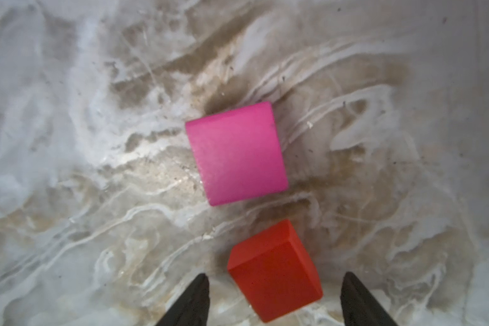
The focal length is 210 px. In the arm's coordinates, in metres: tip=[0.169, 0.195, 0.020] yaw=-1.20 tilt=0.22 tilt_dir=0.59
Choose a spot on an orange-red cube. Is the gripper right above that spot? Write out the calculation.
Orange-red cube: pixel (274, 271)
Where the gripper would land: (273, 285)
Error right in the picture ≈ 0.000 m
Error up in the picture ≈ 0.012 m
Picture right, in the arm's axes = (cos(yaw), sin(yaw)) = (cos(-1.20), sin(-1.20)) = (0.362, -0.932)
Picture up, in the arm's axes = (-sin(yaw), cos(yaw)) = (0.932, 0.362)
Move = error right × picture right + error up × picture up = 0.000 × (0.362, -0.932) + 0.012 × (0.932, 0.362) = (0.011, 0.004) m
New position = tip + move = (0.169, 0.195) + (0.011, 0.004) = (0.180, 0.199) m
Distance to move = √(0.011² + 0.004²) = 0.012 m
Lined up (within 0.02 m)? 0.012 < 0.02, so yes
